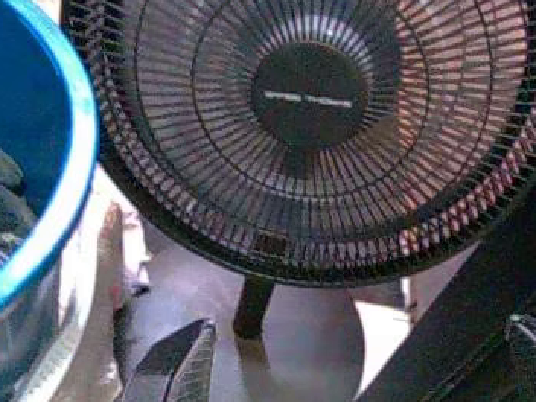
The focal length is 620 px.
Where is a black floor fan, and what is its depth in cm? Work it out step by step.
Pixel: (334, 75)
Edges: (111, 178), (533, 178)
Size in pixels = 533 - 111 = 422 px
Actual size ~ 30.5 cm
Depth = focal length * actual size / size in pixels = 620 * 30.5 / 422 = 44.8 cm
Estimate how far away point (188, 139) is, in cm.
45.0
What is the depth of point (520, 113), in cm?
41.5
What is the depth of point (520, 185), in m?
0.440
